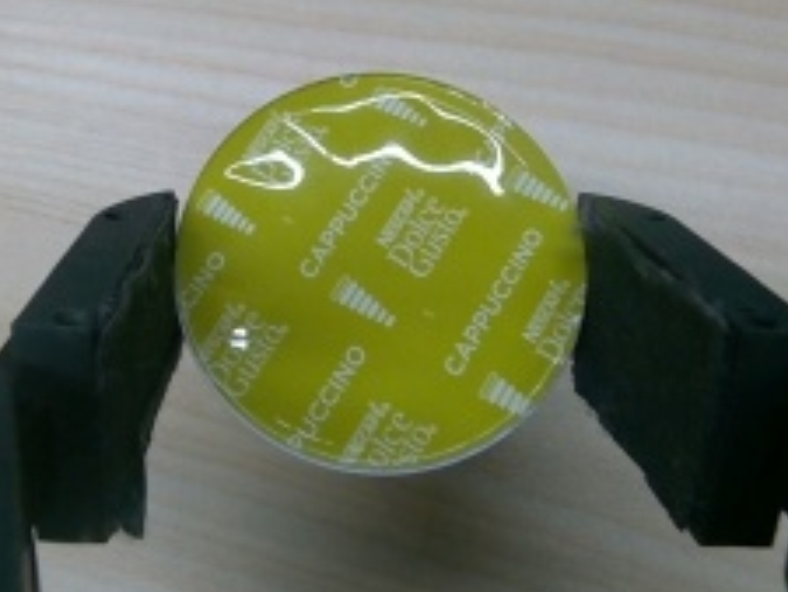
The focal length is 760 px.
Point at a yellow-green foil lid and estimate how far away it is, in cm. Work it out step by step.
Location: (383, 271)
Edge pixels: (176, 273), (583, 273)
Apparent size = 583 - 176 = 407 px
True size ~ 4.7 cm
Distance from the camera = focal length * true size / apparent size = 760 * 4.7 / 407 = 8.8 cm
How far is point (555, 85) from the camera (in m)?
0.16
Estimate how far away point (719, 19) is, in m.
0.17
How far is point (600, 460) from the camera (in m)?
0.13
